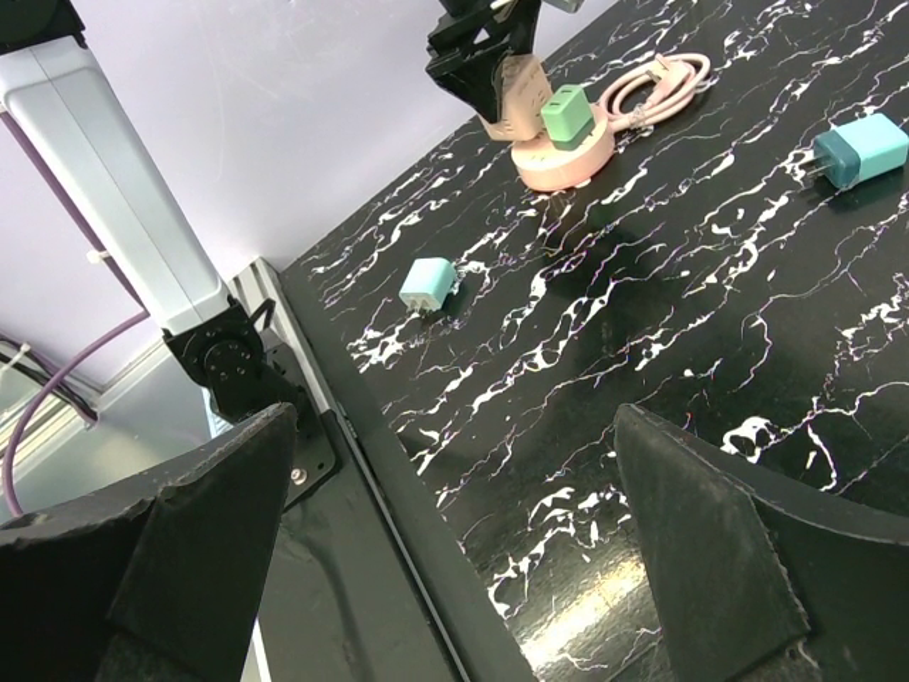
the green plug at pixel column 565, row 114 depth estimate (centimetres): 49.8
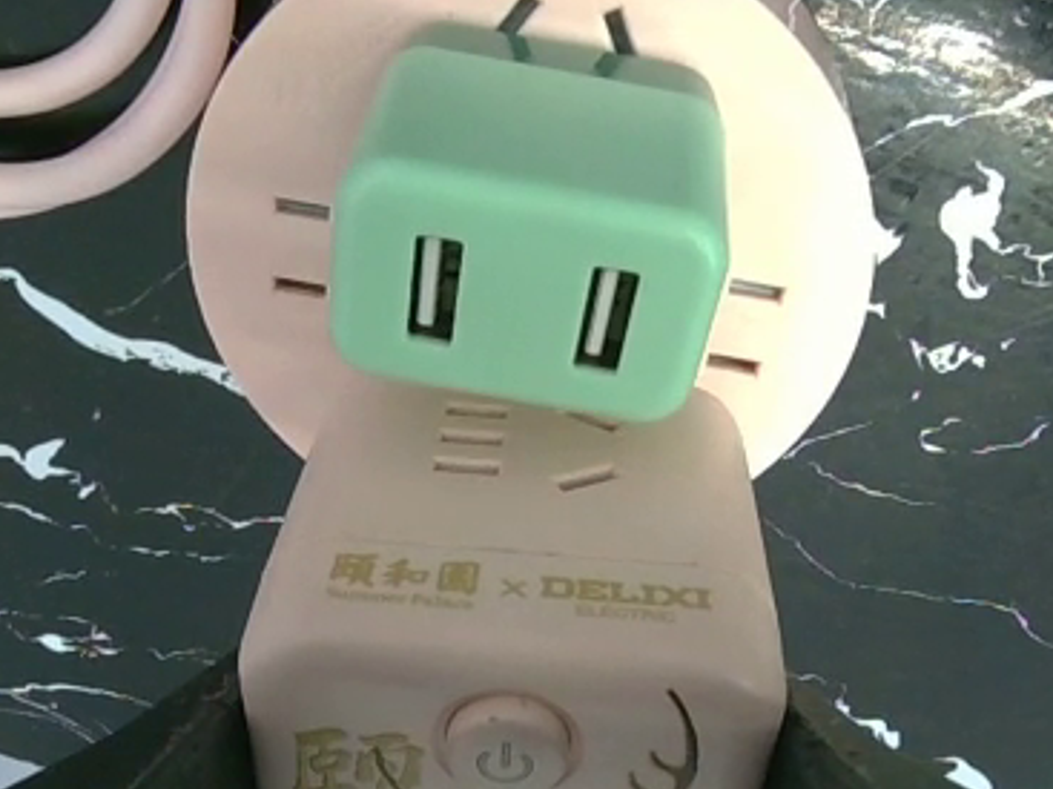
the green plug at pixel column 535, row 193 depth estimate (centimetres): 10.8
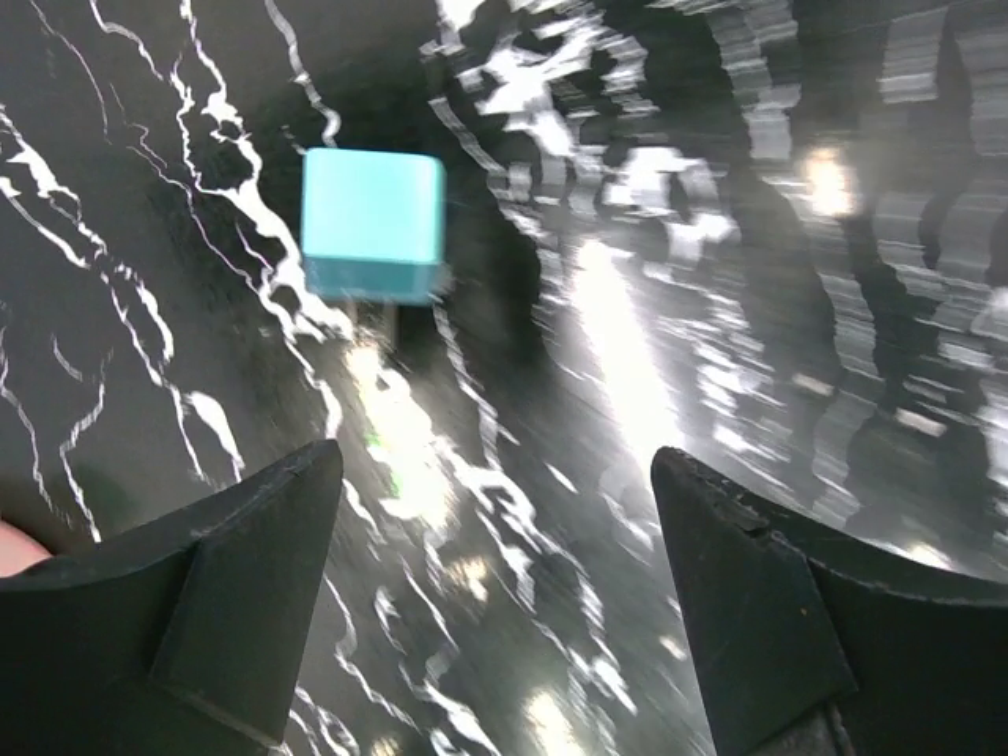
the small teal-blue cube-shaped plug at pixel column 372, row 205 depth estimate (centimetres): 18.5
